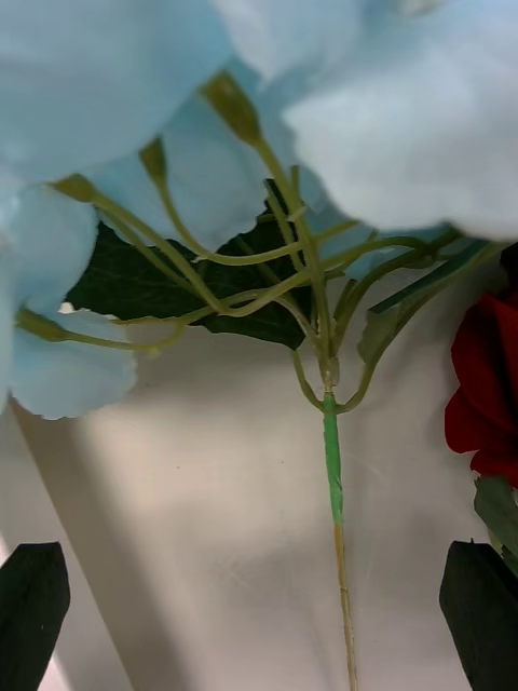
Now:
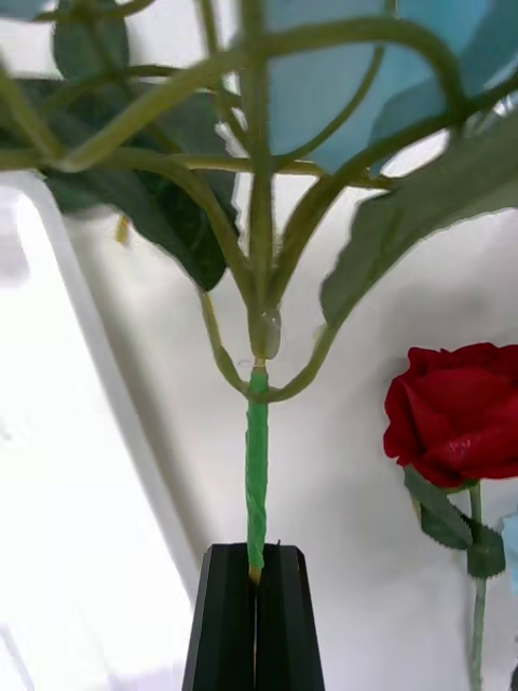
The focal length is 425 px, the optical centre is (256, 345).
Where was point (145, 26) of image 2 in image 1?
out of view
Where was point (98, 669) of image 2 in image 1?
out of view
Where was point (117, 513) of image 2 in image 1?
out of view
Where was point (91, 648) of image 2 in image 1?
out of view
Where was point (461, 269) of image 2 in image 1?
out of view
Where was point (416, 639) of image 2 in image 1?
out of view
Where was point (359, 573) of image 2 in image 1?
[392, 641]
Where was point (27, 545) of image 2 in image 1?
out of view
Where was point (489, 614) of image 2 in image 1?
out of view
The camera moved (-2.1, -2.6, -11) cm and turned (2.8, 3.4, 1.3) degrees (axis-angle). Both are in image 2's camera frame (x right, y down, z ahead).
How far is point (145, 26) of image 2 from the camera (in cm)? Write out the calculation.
Match in image 1: out of view, so can't triangulate
Depth: about 22.5 cm
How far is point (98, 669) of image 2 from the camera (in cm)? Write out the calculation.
Match in image 1: out of view, so can't triangulate
Depth: about 25.0 cm
